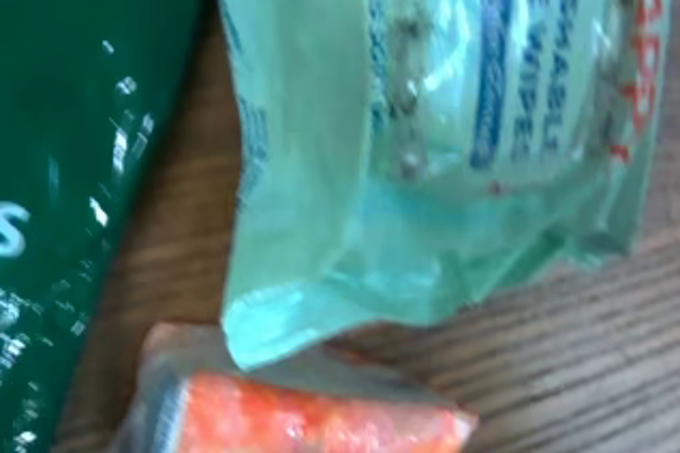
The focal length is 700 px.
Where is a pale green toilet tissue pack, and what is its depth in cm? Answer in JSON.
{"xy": [450, 60], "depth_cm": 8.6}
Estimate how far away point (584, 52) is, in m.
0.096
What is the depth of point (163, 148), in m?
0.112
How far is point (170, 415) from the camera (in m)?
0.097
